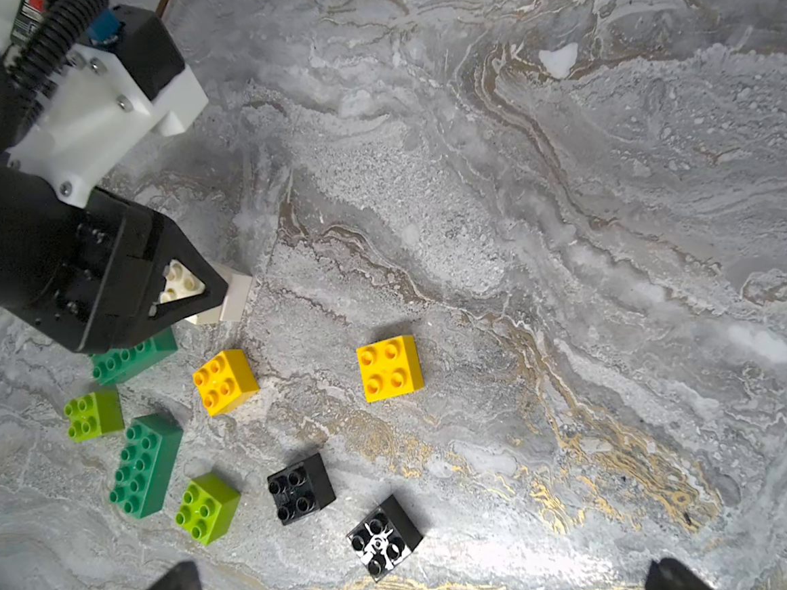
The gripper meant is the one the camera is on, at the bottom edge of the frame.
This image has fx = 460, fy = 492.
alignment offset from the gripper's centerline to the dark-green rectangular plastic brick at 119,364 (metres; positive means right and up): (-0.237, -0.088)
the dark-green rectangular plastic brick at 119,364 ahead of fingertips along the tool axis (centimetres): 23.1
